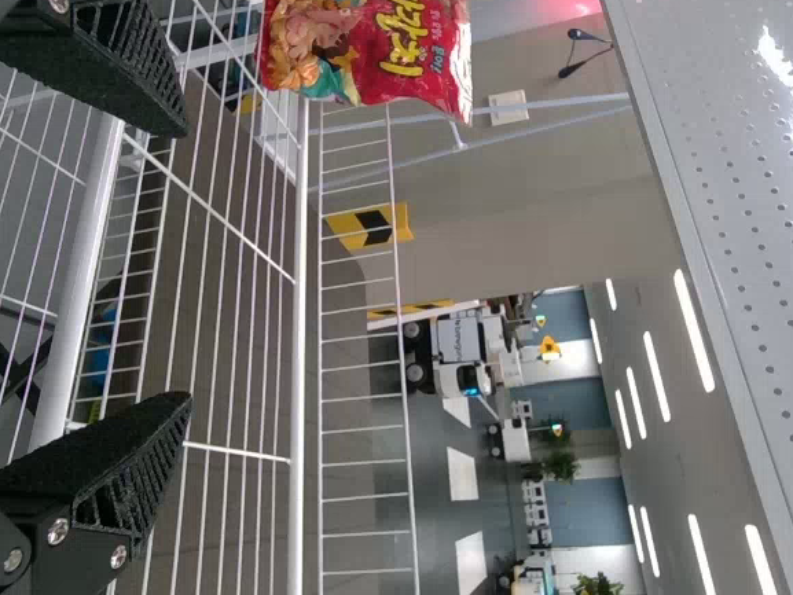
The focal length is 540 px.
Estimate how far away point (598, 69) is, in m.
1.741
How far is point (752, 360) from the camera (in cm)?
39.5
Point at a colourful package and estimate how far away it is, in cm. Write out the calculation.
Location: (374, 44)
Edges: (264, 25), (469, 57)
Size in pixels = √((469 − 264)² + (57 − 25)²) = 207 px
True size ≈ 20.9 cm
Distance from the camera = focal length × true size / size in pixels = 540 × 20.9 / 207 = 54.5 cm
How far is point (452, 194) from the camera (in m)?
1.704
